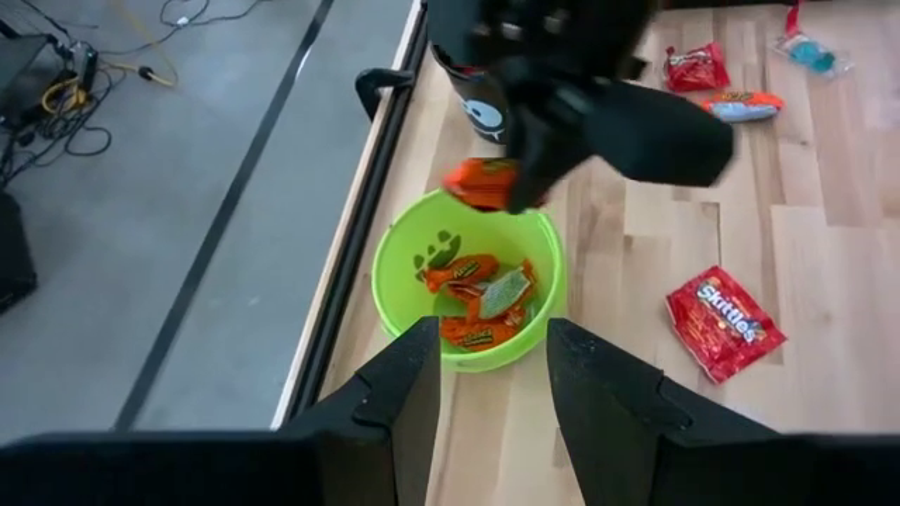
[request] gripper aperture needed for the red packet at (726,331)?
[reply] 0.072 metres or so.
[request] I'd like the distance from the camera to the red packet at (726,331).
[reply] Approximately 0.385 metres.
